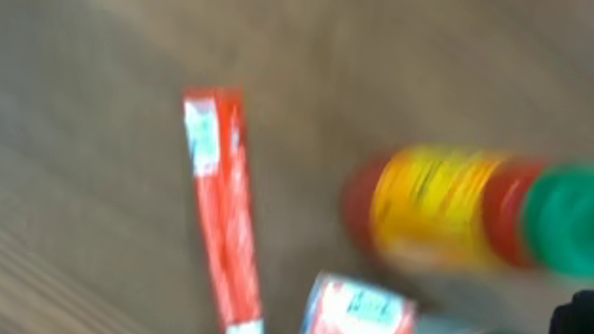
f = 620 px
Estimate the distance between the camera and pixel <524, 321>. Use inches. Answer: around 16 inches
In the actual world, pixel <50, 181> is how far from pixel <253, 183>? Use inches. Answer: around 4 inches
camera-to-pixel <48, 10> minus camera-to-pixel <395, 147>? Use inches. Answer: around -3 inches
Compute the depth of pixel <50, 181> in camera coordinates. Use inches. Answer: around 12 inches
